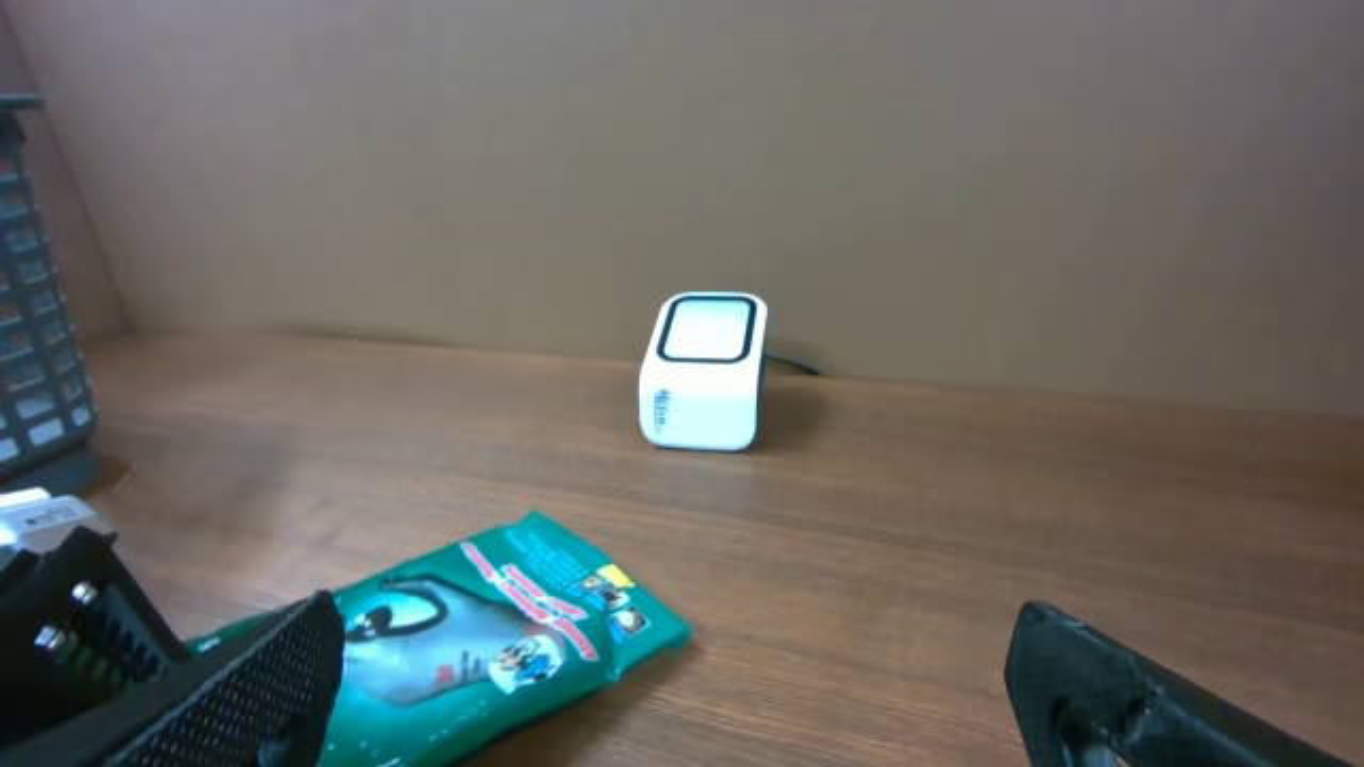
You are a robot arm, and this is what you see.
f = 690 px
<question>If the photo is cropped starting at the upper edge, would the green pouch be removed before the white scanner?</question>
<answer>No</answer>
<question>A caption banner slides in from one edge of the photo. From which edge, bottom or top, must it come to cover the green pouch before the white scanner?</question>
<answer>Bottom</answer>
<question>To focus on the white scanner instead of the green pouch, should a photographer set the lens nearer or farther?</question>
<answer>Farther</answer>
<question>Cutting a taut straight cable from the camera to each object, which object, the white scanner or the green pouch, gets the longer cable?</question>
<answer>The white scanner</answer>
